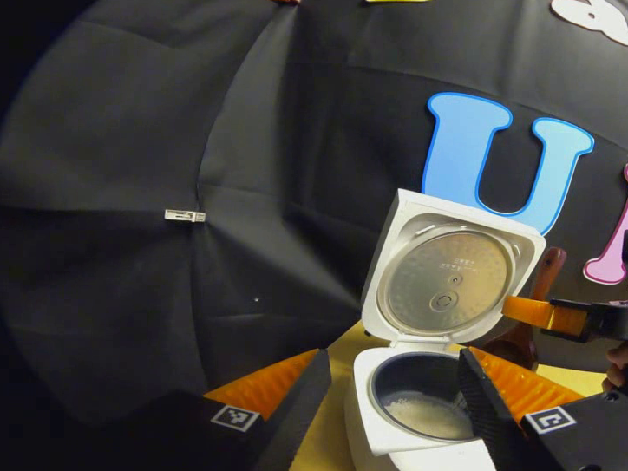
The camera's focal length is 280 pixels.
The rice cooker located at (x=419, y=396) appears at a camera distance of 38.1cm.
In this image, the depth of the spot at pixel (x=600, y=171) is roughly 28.6cm.
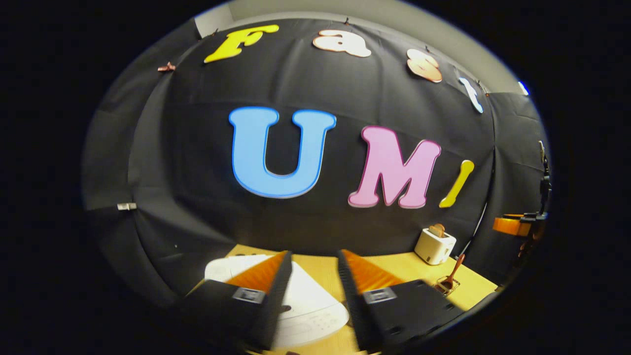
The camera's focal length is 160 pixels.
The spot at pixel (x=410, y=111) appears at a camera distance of 43.1cm.
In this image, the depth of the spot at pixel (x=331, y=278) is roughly 51.0cm.
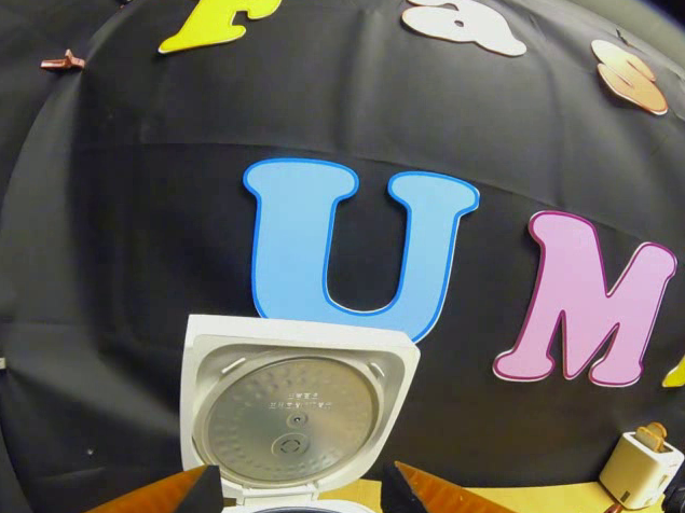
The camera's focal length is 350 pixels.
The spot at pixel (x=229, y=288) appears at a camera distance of 49.8cm.
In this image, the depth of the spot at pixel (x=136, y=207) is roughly 50.2cm.
